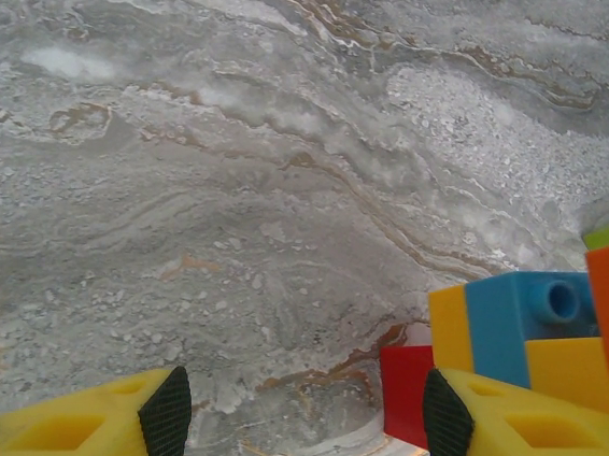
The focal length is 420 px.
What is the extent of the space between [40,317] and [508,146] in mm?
214

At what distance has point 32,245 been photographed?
0.143 meters

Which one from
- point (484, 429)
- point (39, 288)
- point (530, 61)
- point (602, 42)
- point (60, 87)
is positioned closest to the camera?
point (484, 429)

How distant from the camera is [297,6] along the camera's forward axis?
20.1 cm

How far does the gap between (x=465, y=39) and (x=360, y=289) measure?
0.149 m

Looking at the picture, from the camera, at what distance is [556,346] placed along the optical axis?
8.3cm

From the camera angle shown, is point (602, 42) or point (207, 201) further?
point (602, 42)

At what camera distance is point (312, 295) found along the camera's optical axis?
164mm

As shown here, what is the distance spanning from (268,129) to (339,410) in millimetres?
115

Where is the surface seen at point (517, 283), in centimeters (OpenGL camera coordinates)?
(4.8, -1.3, -9.6)

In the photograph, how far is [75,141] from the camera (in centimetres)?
15.7

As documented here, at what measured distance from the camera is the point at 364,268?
0.565ft

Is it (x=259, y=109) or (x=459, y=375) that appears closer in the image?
(x=459, y=375)

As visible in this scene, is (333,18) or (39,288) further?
(333,18)

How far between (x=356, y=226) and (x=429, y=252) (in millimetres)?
34

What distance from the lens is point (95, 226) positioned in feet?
0.493

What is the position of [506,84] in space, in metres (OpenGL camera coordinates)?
(0.106, 0.075, -0.222)

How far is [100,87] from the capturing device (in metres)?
0.165

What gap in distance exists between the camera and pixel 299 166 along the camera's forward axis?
0.583ft

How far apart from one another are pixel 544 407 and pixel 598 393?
0.48 inches

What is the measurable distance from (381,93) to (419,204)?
5.6 centimetres

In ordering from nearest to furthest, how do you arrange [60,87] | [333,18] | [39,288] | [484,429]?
1. [484,429]
2. [39,288]
3. [60,87]
4. [333,18]

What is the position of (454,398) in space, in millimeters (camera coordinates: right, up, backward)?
(27, -30, -75)
